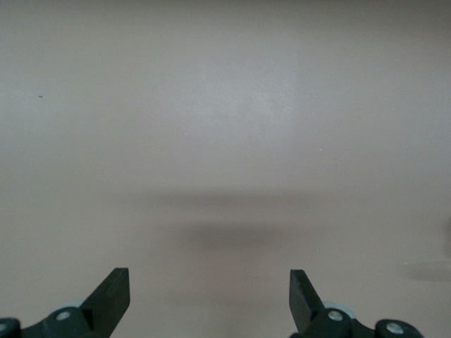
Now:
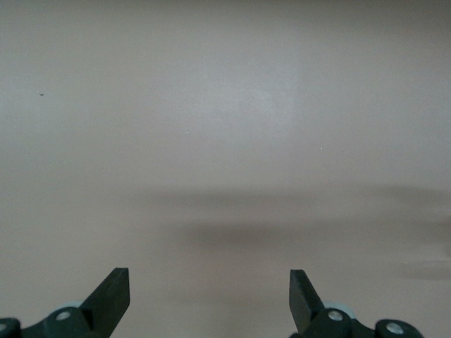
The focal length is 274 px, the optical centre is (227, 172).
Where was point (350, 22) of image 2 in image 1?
[349, 23]
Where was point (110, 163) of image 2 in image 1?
[109, 165]
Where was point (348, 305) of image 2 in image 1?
[348, 305]
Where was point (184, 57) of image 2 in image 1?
[183, 58]
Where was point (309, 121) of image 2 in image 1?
[308, 122]
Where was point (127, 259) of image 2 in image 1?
[126, 260]
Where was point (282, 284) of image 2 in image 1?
[281, 284]
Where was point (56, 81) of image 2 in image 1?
[55, 82]
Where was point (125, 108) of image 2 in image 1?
[124, 110]
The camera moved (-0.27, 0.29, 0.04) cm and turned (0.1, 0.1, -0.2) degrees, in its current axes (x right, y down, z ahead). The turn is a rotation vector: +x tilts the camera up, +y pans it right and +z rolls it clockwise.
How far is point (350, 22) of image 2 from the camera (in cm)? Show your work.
In image 1: (349, 23)
Lens distortion: small
Corrected for the turn = (349, 23) rotated by (-0.1, -0.1, 0.2) degrees = (349, 24)
Disparity in y = 24 - 22 = 2 px, too small to triangulate
Depth by eye ~ 52.4 cm
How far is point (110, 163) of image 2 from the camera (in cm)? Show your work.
In image 1: (109, 165)
Lens distortion: small
Corrected for the turn = (109, 165) rotated by (-0.1, -0.1, 0.2) degrees = (108, 165)
Disparity in x = 108 - 110 = -2 px, too small to triangulate
Depth by eye ~ 57.3 cm
